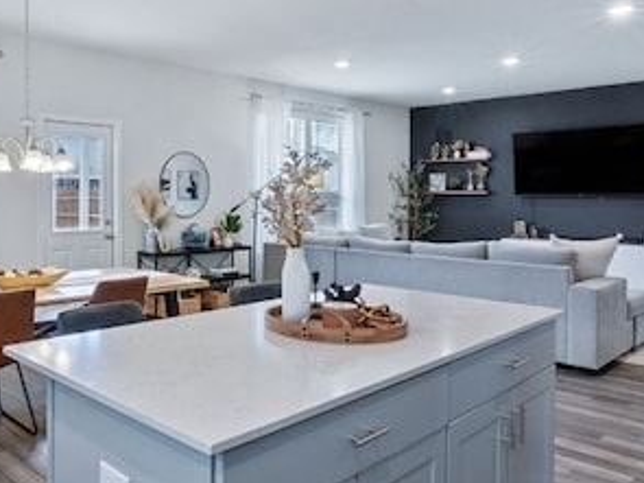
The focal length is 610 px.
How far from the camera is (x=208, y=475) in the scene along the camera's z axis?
1.16m

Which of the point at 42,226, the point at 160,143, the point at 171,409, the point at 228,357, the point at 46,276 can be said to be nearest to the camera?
the point at 171,409

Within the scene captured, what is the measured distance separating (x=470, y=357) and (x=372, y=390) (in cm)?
58

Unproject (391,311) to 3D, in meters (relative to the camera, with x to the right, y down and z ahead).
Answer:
(0.22, 0.24, 2.33)

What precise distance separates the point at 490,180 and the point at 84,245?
603 cm

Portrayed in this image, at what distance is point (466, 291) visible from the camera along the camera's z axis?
5.34 m

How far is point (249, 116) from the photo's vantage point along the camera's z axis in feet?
23.0

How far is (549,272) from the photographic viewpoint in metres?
5.07

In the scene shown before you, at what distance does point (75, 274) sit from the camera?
4348 millimetres

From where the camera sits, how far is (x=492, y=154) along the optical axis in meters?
9.25

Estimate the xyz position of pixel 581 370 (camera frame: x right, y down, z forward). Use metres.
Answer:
(1.80, 0.92, 5.12)

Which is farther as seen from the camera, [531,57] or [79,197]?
[531,57]

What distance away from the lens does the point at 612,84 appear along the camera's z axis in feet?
27.0

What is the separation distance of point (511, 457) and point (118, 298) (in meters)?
2.13

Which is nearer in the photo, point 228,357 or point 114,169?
point 228,357

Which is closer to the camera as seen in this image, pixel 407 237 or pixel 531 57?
pixel 531 57

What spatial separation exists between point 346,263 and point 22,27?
357 cm

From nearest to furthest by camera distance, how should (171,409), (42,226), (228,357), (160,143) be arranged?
1. (171,409)
2. (228,357)
3. (42,226)
4. (160,143)

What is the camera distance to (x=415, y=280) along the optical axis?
556 cm

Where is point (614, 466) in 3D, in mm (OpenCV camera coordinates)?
(1333, 1063, 3432)

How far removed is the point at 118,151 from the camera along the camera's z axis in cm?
554

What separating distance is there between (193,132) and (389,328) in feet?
16.0

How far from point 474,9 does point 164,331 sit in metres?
3.75
